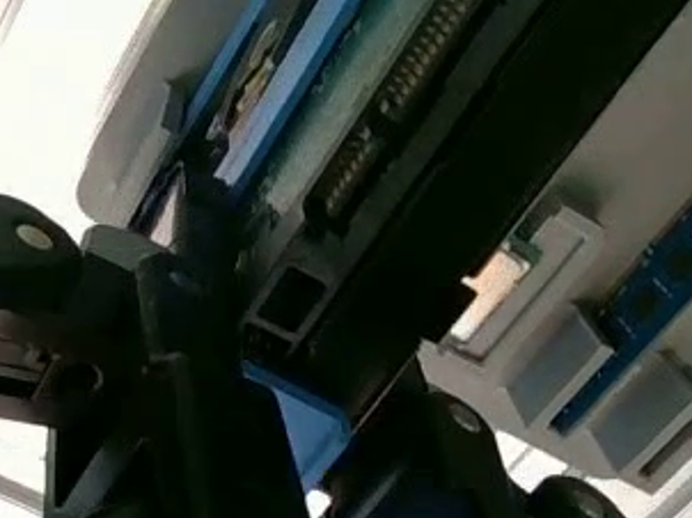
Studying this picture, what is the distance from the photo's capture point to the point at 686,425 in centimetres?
29.1

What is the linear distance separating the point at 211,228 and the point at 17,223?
3.6 centimetres

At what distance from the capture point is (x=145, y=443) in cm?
9.2

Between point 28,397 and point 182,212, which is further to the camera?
point 182,212

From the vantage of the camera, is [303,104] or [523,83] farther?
[303,104]

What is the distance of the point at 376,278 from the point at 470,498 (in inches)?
1.16

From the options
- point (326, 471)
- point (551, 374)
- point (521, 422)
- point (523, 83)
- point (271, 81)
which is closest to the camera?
point (523, 83)

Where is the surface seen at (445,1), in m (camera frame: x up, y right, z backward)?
(0.031, 0.012, -0.113)

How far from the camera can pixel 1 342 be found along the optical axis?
0.341 feet

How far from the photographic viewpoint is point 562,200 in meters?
0.273

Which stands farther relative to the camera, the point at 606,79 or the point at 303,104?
the point at 303,104

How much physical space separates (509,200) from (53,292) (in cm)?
5.7

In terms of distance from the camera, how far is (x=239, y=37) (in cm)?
21.3

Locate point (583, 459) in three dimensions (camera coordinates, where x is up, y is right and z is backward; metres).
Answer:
(-0.069, 0.080, -0.320)

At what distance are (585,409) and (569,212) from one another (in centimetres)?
6.0

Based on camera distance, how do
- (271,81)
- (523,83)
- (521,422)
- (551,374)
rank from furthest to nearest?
(521,422) → (551,374) → (271,81) → (523,83)

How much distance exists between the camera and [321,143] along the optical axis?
0.127m

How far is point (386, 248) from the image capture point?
0.116 metres

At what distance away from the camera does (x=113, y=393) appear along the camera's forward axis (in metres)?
0.111

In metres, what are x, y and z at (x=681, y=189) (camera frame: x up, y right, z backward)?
(0.020, 0.096, -0.280)

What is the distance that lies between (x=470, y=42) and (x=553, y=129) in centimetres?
1.4

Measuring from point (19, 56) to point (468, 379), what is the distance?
0.168 meters

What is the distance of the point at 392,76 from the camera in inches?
4.61
